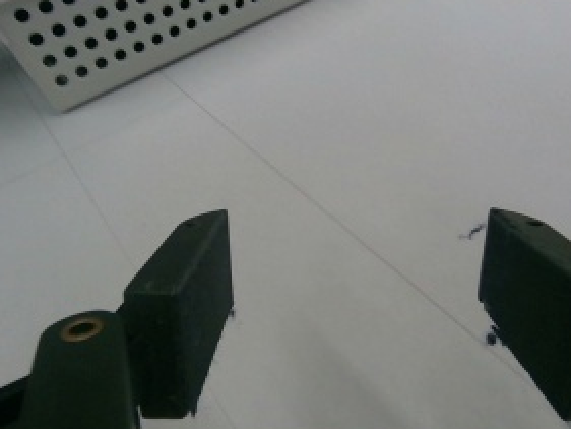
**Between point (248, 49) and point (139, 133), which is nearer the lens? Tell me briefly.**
Of point (139, 133) and point (248, 49), the shallower in depth is point (139, 133).

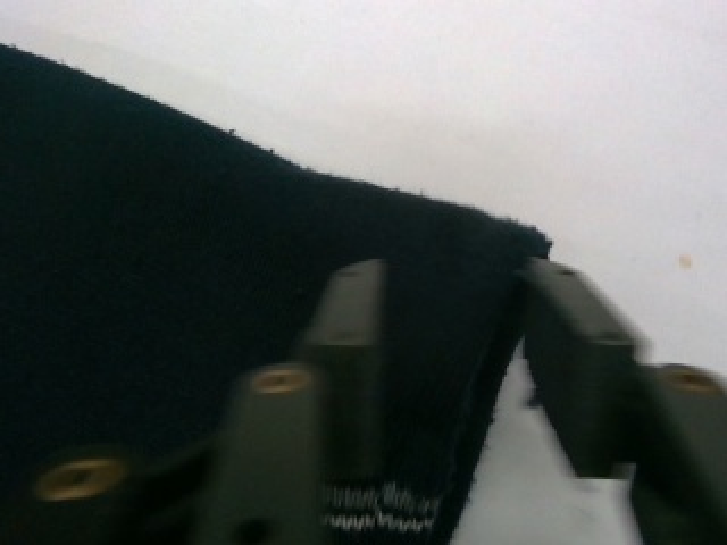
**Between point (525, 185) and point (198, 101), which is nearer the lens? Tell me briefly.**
Of point (198, 101) and point (525, 185), the shallower in depth is point (525, 185).

